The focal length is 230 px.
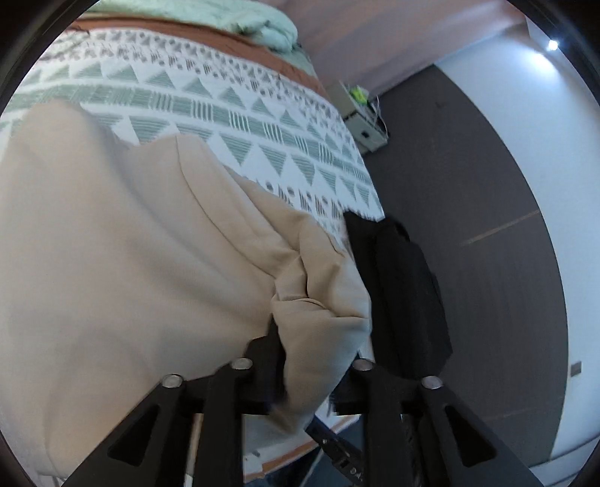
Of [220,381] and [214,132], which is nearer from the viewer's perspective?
[220,381]

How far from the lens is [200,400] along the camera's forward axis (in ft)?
0.202

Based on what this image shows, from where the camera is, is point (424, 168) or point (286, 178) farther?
point (424, 168)

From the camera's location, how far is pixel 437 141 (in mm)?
1239

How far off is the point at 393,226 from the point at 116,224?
40.5 centimetres

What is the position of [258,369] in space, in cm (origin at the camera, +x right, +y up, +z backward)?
(-1.6, -4.0, -7.7)

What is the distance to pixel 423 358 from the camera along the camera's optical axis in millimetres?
355

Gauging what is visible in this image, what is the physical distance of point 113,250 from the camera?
157 mm

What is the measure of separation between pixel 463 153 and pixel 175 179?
162.7 cm

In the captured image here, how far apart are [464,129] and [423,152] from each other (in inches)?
14.73

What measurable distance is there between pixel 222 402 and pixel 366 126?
5.206 feet

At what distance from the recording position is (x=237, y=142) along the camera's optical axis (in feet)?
1.181

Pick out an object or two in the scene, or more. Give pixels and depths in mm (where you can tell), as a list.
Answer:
- large beige garment [124, 255]: 160 mm
- mint quilt [210, 18]
- patterned bedspread [262, 124]: 427 mm
- black garment [401, 284]: 383 mm

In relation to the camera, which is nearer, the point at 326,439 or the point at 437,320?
the point at 326,439

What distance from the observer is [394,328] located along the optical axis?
391mm

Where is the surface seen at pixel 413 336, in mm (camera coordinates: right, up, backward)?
(202, -139, -365)

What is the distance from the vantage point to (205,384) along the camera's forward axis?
68 mm

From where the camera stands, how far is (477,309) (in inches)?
42.81
